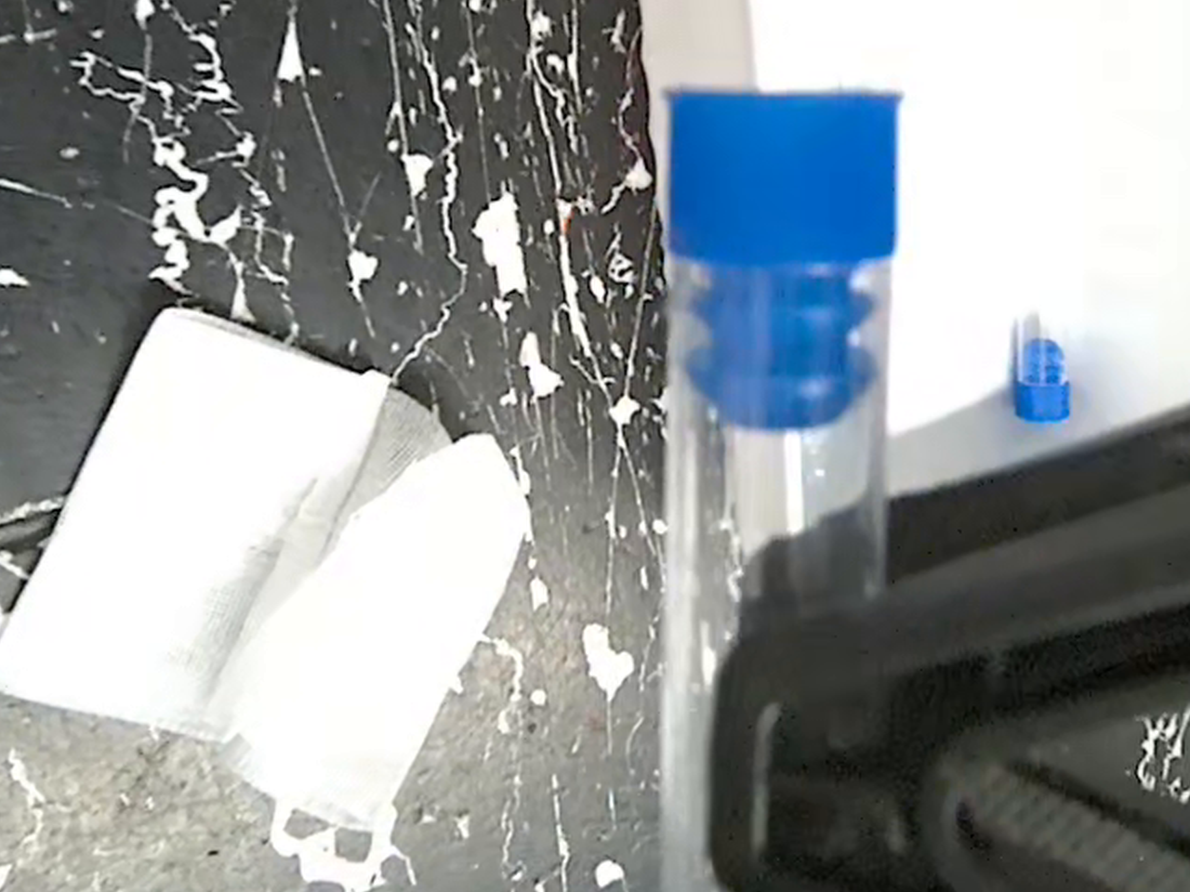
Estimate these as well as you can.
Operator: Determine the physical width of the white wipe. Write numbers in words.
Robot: eight centimetres
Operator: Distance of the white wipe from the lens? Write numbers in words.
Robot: twenty-four centimetres
